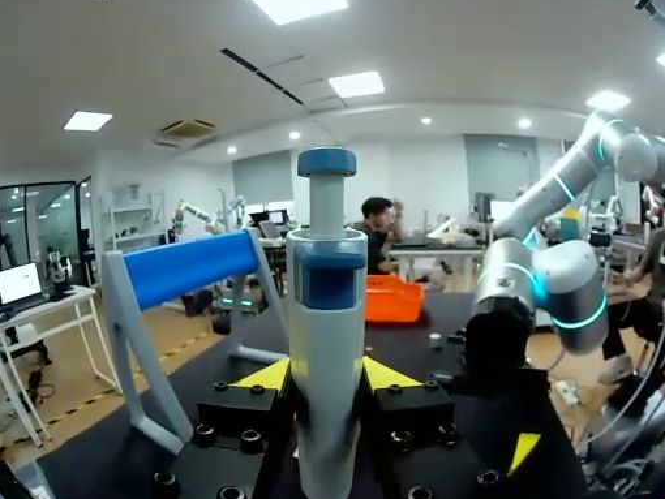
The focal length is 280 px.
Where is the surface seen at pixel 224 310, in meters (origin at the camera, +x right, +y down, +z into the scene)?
(-1.220, 0.695, 2.933)

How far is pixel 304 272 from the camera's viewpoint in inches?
3.17

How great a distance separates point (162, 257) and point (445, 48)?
117.48 inches

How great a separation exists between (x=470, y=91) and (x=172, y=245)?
405.4 cm

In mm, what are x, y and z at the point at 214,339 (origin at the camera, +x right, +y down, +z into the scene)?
(-1078, 823, 2284)

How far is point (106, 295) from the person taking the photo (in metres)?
0.231

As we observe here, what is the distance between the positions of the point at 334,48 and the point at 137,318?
2773 millimetres

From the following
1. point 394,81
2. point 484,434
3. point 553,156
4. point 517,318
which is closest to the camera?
point 517,318

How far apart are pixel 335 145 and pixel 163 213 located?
3.682 m

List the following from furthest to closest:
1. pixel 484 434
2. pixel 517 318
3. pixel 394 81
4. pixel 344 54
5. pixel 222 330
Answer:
1. pixel 394 81
2. pixel 344 54
3. pixel 222 330
4. pixel 484 434
5. pixel 517 318

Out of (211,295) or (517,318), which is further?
(211,295)

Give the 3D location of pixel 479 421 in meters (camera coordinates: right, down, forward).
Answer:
(0.211, 0.241, 0.296)

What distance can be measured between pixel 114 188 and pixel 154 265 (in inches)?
191.00

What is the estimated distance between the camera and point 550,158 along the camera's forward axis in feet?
14.230

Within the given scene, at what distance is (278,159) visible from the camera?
596.2cm

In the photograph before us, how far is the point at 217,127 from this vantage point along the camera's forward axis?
3885 mm

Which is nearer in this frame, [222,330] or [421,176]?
[222,330]

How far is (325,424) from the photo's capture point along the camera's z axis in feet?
0.272

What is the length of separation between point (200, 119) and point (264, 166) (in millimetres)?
2702

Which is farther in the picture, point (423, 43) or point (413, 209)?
point (413, 209)

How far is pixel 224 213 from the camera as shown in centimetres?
322.2

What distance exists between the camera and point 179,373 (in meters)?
0.456

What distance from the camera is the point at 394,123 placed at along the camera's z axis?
4.373 m
